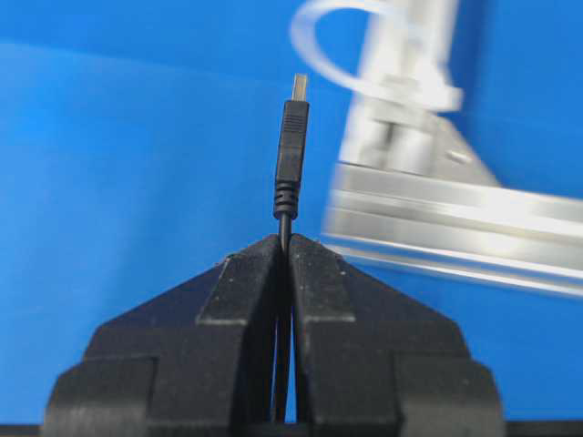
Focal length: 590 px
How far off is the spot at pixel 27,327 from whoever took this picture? approx. 23.7 centimetres
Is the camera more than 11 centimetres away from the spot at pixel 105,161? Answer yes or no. yes
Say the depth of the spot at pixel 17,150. approx. 26.8 centimetres
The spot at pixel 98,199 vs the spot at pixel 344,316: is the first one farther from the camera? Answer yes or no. yes
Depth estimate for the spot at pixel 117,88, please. approx. 27.7 centimetres
